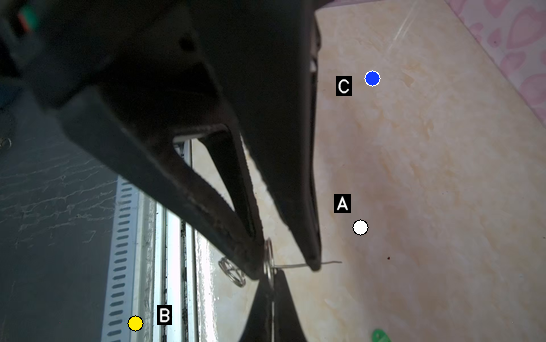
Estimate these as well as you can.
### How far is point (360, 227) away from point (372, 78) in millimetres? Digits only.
315

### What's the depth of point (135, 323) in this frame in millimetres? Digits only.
272

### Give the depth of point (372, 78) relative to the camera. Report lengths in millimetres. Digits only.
431

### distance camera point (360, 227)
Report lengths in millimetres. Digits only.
318

